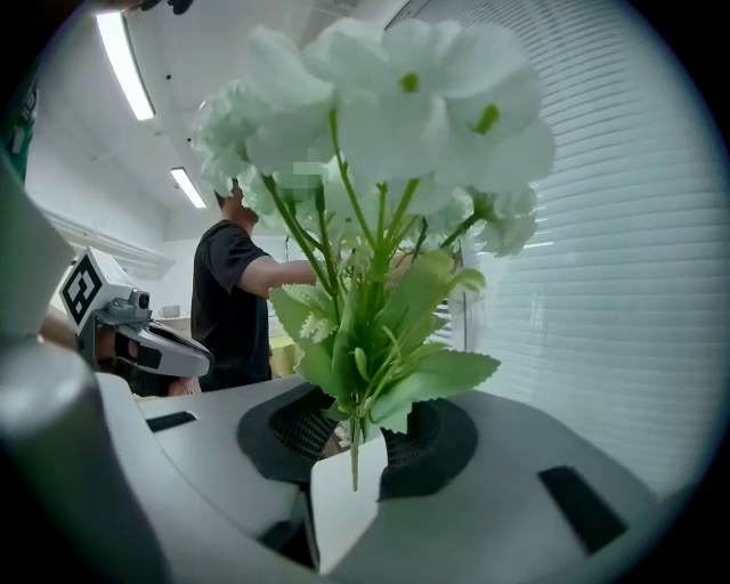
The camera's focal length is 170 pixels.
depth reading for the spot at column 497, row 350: 29 centimeters
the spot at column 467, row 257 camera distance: 34 centimeters
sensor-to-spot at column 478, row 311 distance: 33 centimeters
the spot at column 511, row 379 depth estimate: 26 centimeters
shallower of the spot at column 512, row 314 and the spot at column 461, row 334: The spot at column 512, row 314
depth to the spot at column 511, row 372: 26 centimeters
